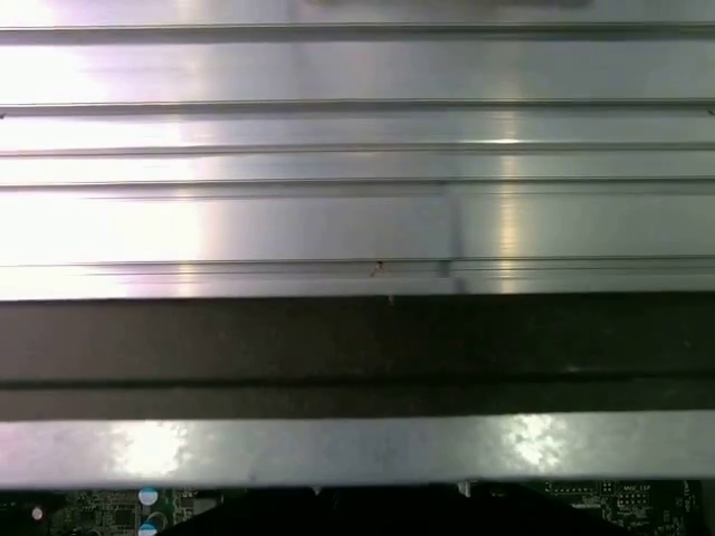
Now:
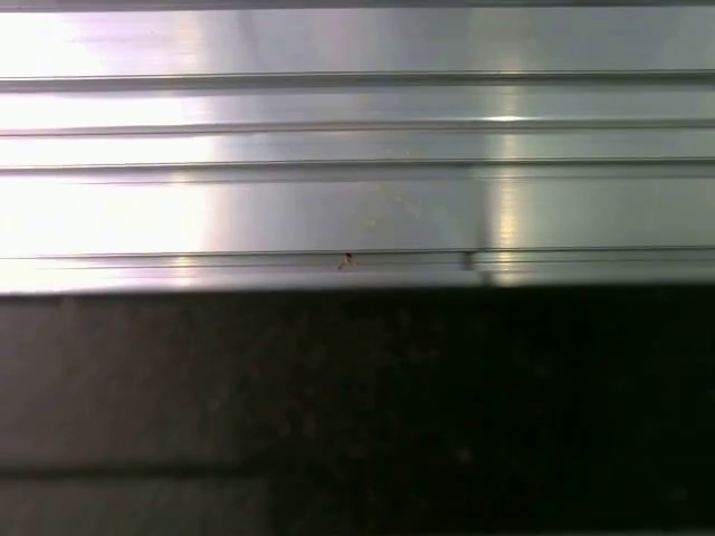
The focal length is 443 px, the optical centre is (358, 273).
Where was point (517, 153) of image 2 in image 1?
[516, 172]
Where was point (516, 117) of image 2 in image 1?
[515, 140]
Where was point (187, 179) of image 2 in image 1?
[192, 194]
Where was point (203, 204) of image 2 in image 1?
[210, 218]
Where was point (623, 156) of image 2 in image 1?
[619, 175]
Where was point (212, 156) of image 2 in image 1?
[218, 174]
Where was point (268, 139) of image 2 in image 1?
[273, 156]
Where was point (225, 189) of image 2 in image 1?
[230, 203]
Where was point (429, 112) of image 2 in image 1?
[430, 131]
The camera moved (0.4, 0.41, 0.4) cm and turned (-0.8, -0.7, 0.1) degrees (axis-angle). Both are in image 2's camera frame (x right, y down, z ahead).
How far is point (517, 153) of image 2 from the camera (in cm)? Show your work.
In image 1: (516, 172)
Lens distortion: small
With the camera's turn undone = (516, 172) rotated by (0.8, 0.7, -0.1) degrees = (522, 165)
Shift in y = 165 − 153 = 12 px
Pixels from centre = 165 − 273 = -108 px
Depth = (focal length × move down − pixels from centre × move ahead) / shift = (443 × 0.41 − (-108) × 0.4) / 12 = (181.63 − (-43.2)) / 12 = 224.83 / 12 = 18.7 cm
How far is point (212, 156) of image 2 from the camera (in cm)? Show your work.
In image 1: (218, 174)
Lens distortion: small
With the camera's turn undone = (218, 174) rotated by (0.8, 0.7, -0.1) degrees = (223, 168)
Shift in y = 168 − 156 = 12 px
Pixels from centre = 168 − 273 = -105 px
Depth = (focal length × move down − pixels from centre × move ahead) / shift = (443 × 0.41 − (-105) × 0.4) / 12 = (181.63 − (-42)) / 12 = 223.63 / 12 = 18.6 cm
